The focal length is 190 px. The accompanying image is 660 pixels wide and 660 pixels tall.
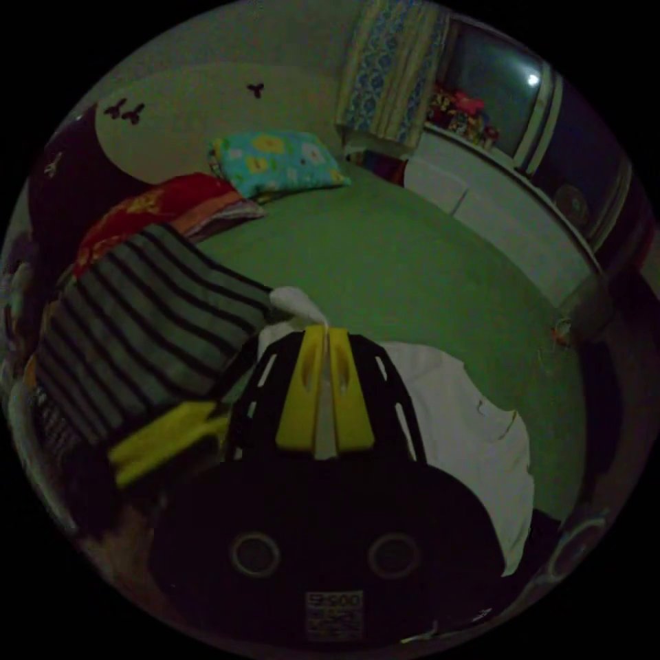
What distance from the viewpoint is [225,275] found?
273mm

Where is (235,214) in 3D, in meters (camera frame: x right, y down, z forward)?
(-0.279, -0.349, 0.458)

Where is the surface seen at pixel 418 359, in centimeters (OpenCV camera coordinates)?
(16.1, 4.5, 33.5)

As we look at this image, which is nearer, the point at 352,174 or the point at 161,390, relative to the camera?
the point at 161,390

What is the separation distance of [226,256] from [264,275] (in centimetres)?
13.2

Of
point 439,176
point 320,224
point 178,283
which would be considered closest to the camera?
point 178,283

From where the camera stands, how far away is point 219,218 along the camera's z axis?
433 millimetres

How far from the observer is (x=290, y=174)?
0.57m

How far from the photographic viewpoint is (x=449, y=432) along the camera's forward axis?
272 mm

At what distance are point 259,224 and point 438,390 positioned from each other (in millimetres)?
621

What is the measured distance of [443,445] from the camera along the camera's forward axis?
25.9 cm

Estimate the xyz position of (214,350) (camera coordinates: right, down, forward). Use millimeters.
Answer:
(-142, 18, 209)

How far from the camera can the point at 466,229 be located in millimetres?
844

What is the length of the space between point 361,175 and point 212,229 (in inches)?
38.28

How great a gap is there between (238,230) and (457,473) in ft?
2.48

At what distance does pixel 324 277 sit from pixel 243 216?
344 mm

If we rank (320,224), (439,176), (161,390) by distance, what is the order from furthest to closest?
(439,176)
(320,224)
(161,390)

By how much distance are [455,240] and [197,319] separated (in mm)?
950

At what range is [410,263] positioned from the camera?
500 millimetres

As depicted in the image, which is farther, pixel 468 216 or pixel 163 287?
pixel 468 216

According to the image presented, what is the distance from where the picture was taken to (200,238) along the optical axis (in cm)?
42.8

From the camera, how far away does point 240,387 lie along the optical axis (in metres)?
0.27

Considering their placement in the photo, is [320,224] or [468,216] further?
[468,216]
